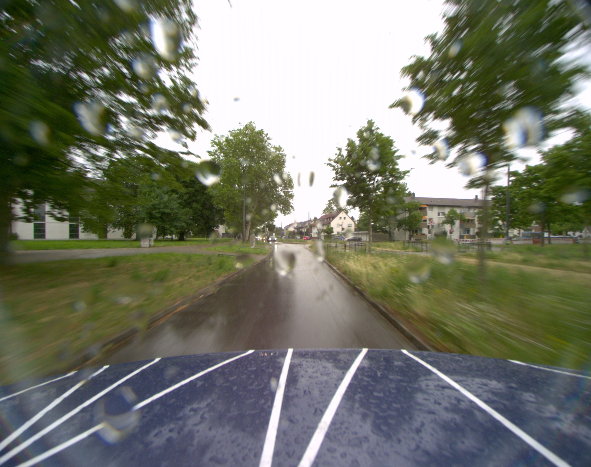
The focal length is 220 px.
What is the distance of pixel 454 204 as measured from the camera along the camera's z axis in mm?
54147

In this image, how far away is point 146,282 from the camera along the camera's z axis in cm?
646

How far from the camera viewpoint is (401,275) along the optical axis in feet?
22.8

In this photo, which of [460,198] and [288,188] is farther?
[460,198]

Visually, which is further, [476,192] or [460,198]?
[460,198]

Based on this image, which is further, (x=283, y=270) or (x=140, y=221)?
(x=140, y=221)

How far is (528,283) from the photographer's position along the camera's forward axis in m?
4.70

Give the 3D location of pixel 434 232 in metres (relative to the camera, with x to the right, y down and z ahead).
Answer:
(33.57, -0.30, 54.21)

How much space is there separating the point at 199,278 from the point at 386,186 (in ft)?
29.9

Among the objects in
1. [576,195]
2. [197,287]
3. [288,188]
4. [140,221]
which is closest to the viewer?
[197,287]

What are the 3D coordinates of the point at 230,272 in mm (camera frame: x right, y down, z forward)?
(-2794, 1688, 9403)

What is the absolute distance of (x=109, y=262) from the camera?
355 inches

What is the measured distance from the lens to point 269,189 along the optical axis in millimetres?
36870

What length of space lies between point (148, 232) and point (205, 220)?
21.9 m

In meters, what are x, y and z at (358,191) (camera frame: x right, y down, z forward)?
(2.82, -1.90, 10.12)

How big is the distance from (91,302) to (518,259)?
18579mm

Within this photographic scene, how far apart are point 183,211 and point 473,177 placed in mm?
31681

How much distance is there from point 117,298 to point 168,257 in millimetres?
8356

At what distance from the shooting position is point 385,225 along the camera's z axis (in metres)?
49.3

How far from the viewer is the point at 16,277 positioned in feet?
17.7

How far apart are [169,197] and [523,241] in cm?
5754

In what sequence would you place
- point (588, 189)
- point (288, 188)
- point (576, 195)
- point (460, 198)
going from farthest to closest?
point (460, 198) → point (288, 188) → point (576, 195) → point (588, 189)

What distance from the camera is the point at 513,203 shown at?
99.7 ft
